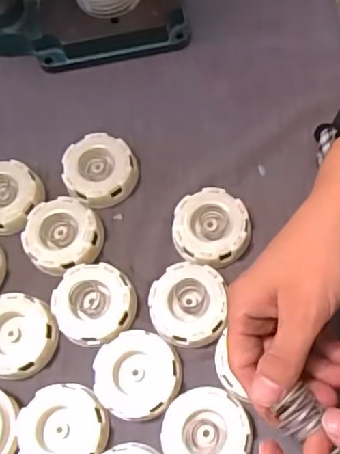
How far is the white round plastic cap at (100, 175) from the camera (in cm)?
46.2
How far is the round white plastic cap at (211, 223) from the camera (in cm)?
43.5
